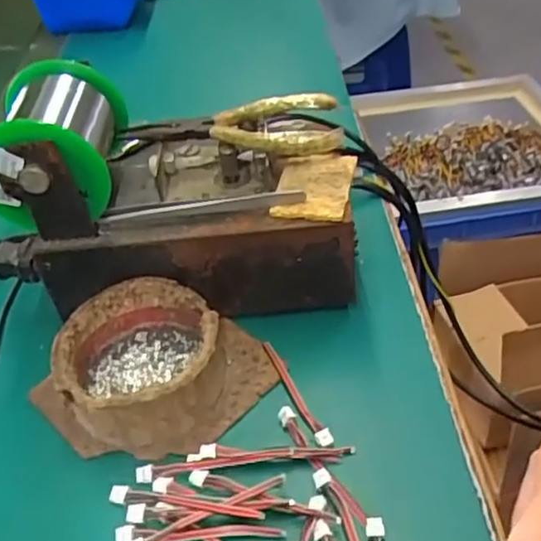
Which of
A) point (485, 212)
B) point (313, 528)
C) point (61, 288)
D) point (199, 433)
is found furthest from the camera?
point (485, 212)

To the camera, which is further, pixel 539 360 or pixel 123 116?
pixel 539 360

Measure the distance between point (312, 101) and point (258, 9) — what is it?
2.169ft

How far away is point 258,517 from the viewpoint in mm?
301

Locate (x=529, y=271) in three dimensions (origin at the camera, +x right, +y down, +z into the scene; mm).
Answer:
(401, 1, 984)

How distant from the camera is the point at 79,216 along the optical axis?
0.355m

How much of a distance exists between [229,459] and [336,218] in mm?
136

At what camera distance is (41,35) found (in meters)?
0.803

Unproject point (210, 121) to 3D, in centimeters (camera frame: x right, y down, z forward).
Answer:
(-3.6, -8.8, 37.9)

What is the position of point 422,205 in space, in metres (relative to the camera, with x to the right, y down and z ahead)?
(0.252, -0.107, 1.054)

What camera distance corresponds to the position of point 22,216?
35.8cm

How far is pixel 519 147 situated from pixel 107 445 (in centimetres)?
99.1

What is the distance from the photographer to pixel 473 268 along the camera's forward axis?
0.964 metres

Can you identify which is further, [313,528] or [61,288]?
[61,288]

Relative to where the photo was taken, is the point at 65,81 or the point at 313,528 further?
the point at 65,81

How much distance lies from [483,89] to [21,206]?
1.190 meters

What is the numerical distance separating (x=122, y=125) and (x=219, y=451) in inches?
7.92

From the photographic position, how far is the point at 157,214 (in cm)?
36.6

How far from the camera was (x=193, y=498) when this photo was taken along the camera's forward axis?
0.312 m

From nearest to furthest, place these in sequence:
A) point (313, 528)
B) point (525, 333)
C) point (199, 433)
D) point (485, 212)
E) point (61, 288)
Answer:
point (313, 528), point (199, 433), point (61, 288), point (525, 333), point (485, 212)

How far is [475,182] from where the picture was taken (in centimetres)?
108.1

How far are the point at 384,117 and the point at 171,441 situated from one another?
1112mm

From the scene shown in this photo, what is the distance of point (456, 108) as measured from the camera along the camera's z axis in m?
1.369
